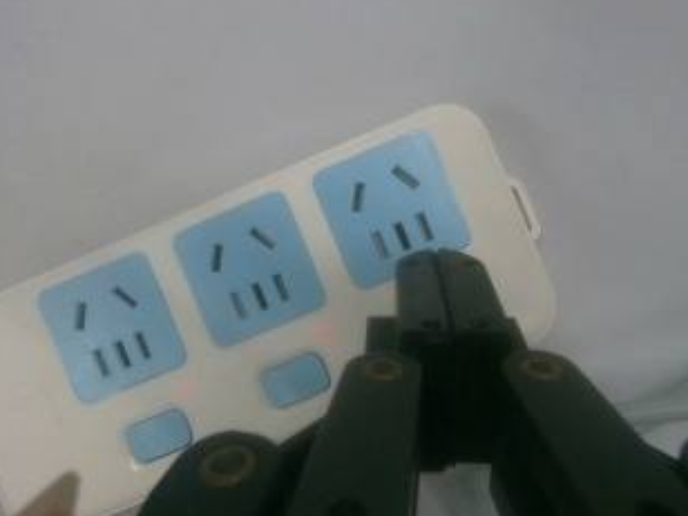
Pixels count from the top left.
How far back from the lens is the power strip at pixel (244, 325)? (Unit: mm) Approximately 135 millimetres.
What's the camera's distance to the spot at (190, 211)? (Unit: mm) 137 millimetres from the camera.
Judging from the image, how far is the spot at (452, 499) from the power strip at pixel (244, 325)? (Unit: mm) That's roughly 86 millimetres.
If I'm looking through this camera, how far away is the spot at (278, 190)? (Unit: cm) Roughly 13.3 centimetres.
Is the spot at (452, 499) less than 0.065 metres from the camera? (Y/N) N
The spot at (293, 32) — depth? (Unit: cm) It's 16.1 centimetres away.
